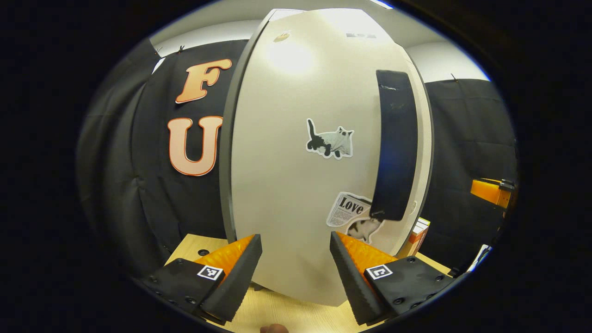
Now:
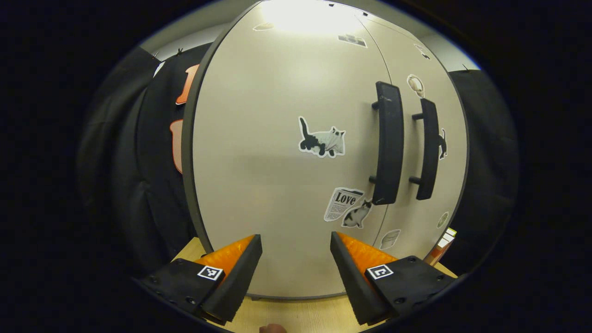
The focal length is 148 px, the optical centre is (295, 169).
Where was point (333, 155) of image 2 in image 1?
[338, 156]
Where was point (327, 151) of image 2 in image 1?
[333, 151]
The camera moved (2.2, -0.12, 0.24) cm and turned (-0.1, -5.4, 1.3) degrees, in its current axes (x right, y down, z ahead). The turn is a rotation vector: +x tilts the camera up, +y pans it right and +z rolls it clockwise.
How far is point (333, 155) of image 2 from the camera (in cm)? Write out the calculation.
Same point in image 1: (338, 156)
Lens distortion: small
Without the rotation = (338, 156) rotated by (0.1, 5.4, -1.3) degrees = (353, 154)
Disparity in x = 353 - 333 = 20 px
Pixels from centre = 353 - 295 = 58 px
Depth = (focal length * move right - pixels from centre * move ahead) / disparity = (148 * 2.2 - 58 * 0.24) / 20 = (325.6 - 13.92) / 20 = 311.68 / 20 = 15.6 cm
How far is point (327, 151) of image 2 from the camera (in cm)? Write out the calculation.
Same point in image 1: (333, 151)
Lens distortion: small
Without the rotation = (333, 151) rotated by (0.1, 5.4, -1.3) degrees = (348, 149)
Disparity in x = 348 - 327 = 21 px
Pixels from centre = 348 - 295 = 53 px
Depth = (focal length * move right - pixels from centre * move ahead) / disparity = (148 * 2.2 - 53 * 0.24) / 21 = (325.6 - 12.72) / 21 = 312.88 / 21 = 14.9 cm
